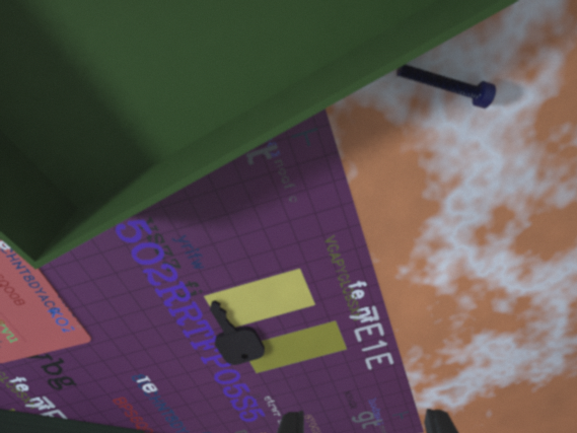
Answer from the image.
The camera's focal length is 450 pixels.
Query: Estimate the camera's range to the key at (235, 339).
Result: 236 millimetres
Query: My fingers vs the surface at (436, 177): how far apart, left to right?
Result: 39 millimetres to the right
Query: If I wanted my jaws lined up with the key at (235, 339), how far would I slide sideways?
Result: 56 millimetres to the left
Query: Depth estimate for the bolt at (451, 84), please.
Result: 169 millimetres
Query: Please report the left/right offset of the bolt at (451, 84) from the gripper.
Result: 38 millimetres to the right
Query: Left or right of the gripper: the surface at (273, 206)?
Result: Left
Query: gap between jaw tips and the surface at (406, 125)?
Result: 116 millimetres
